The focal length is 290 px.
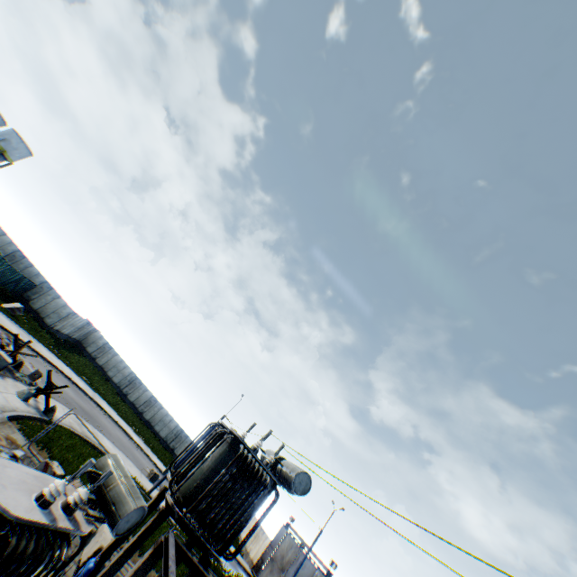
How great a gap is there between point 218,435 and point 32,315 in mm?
33390

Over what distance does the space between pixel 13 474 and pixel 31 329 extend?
102ft

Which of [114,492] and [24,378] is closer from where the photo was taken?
[114,492]

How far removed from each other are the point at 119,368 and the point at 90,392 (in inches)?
628

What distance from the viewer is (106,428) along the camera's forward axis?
2653 cm

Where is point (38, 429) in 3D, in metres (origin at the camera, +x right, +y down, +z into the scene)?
(-13.10, 7.39, 15.11)

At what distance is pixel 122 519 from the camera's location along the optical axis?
669cm

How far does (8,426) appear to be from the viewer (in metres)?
13.0

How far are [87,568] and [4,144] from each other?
57.4 meters

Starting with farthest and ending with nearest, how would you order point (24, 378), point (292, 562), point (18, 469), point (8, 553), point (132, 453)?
point (292, 562), point (132, 453), point (24, 378), point (18, 469), point (8, 553)

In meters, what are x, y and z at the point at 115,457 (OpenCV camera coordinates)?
(-4.68, 4.59, 7.83)

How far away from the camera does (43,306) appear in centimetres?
3347

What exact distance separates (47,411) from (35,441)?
17.1 ft

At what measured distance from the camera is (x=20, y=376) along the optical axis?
736 inches

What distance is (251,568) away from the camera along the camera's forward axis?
33.5m

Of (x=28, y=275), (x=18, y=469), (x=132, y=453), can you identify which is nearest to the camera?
(x=18, y=469)

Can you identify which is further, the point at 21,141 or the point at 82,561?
the point at 21,141

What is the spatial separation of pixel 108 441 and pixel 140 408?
2305 centimetres

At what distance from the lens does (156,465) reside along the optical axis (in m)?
31.9

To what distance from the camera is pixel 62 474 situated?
12023 millimetres

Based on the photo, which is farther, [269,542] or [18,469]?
[269,542]

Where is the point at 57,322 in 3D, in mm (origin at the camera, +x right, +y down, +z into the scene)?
(-26902, 3933, 33562)

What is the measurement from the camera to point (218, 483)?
32.4 feet
